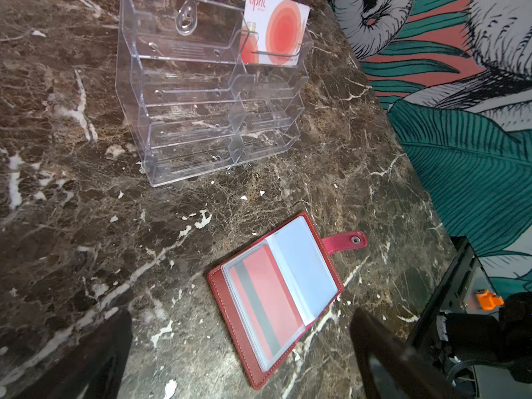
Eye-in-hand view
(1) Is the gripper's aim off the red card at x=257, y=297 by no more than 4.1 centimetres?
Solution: No.
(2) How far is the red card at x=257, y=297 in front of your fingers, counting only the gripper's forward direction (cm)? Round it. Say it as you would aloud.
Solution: Nine centimetres.
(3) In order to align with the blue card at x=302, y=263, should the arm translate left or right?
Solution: Right.
